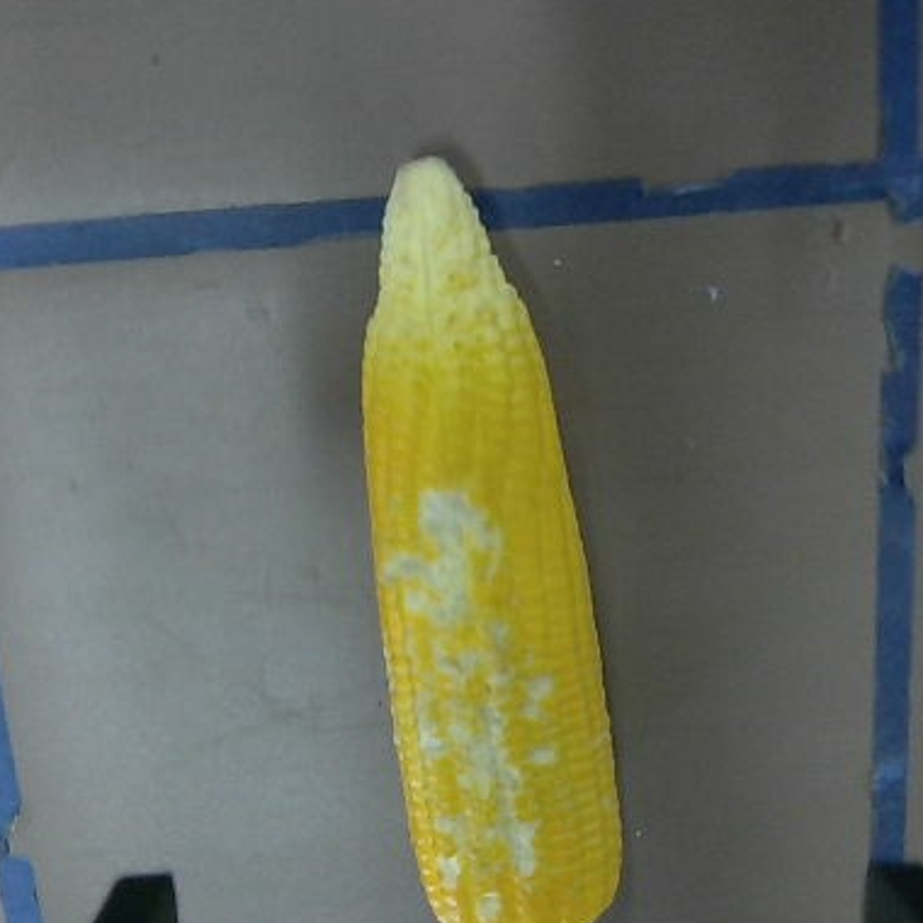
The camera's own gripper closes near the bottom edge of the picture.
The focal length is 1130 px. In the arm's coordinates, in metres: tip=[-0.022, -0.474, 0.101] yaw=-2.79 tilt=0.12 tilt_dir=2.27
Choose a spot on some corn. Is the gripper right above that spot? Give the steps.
Corn: at (479, 559)
Going straight down, the gripper lands at: (467, 665)
Offset right in the image ≈ 0.003 m
Offset up in the image ≈ 0.025 m
Image right, in the arm's axes = (cos(yaw), sin(yaw)) = (cos(-2.79), sin(-2.79)) = (-0.939, -0.344)
Image up, in the arm's axes = (-sin(yaw), cos(yaw)) = (0.344, -0.939)
Move = offset right · image right + offset up · image up = 0.003 · (-0.939, -0.344) + 0.025 · (0.344, -0.939) = (0.006, -0.025) m
Goal = tip + move = (-0.022, -0.474) + (0.006, -0.025) = (-0.016, -0.499) m
Distance to move = √(0.006² + (-0.025)²) = 0.026 m
Lined up (within 0.02 m)? 0.026 ≥ 0.02, so no
